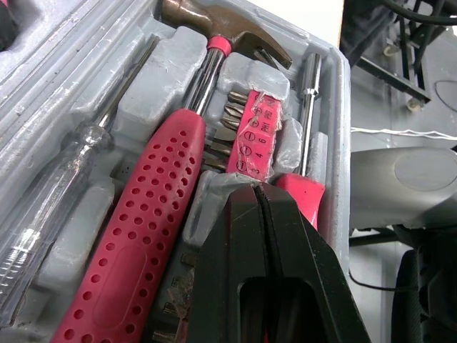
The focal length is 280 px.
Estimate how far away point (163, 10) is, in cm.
13.7
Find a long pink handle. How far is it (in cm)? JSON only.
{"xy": [108, 311], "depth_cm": 7.5}
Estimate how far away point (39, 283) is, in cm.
7.8
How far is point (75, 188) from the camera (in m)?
0.090
